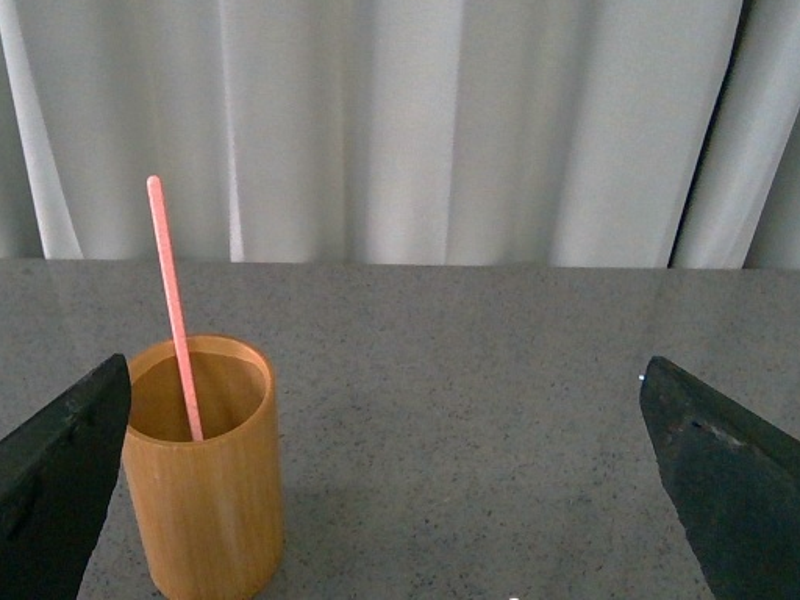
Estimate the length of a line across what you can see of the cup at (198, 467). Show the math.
Physical size ≈ 7.4 cm
Edges: (127, 472), (279, 463)
Size in the image = √((279 − 127)² + (472 − 463)²) = 152 px
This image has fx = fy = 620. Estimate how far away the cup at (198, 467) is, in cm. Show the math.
Distance = focal length × physical size / size in the image = 620 × 7.4 / 152 = 30.2 cm
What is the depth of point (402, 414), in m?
0.47
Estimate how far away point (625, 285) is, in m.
0.61
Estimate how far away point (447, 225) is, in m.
0.62
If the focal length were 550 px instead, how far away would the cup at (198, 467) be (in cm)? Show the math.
Distance = focal length × physical size / size in the image = 550 × 7.4 / 152 = 26.8 cm
